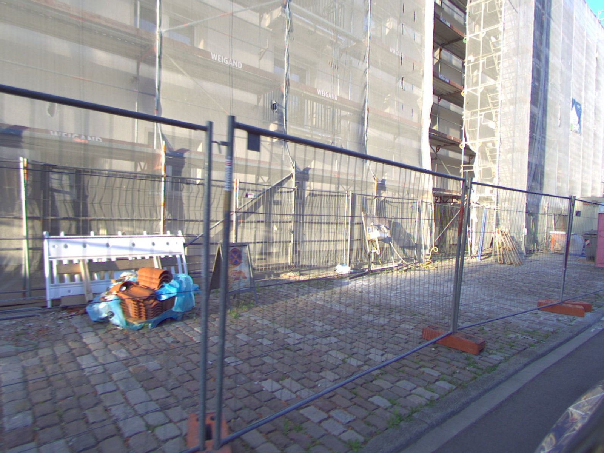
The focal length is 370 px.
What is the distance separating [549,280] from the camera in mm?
10296

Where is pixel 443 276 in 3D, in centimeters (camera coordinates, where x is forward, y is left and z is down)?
(987, -362, 122)

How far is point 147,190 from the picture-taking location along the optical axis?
26.6 feet

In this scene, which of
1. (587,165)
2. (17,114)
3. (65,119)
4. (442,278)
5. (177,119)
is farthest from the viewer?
(587,165)

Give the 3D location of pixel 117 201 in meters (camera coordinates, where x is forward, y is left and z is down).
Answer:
(7.60, 3.85, -0.50)

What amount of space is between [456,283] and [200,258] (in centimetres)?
584

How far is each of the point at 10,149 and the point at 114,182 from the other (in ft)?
6.02

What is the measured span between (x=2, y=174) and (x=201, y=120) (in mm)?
6357

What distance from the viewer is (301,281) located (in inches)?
313

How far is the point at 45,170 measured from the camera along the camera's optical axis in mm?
7263

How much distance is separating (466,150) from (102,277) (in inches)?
628

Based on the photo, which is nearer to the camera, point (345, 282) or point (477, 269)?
point (345, 282)

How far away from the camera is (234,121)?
2.02 m

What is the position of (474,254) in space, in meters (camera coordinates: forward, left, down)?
(15.37, -6.84, 1.07)

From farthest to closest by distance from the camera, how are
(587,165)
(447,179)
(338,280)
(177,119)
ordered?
(587,165) → (447,179) → (338,280) → (177,119)

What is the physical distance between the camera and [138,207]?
310 inches

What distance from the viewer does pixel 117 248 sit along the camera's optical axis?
5848mm

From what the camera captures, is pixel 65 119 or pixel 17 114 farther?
pixel 65 119

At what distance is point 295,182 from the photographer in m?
8.50

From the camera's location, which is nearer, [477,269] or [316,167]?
[316,167]

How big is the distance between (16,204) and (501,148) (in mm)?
14759

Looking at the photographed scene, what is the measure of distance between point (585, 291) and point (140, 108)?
10275 mm

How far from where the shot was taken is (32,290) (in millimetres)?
5071
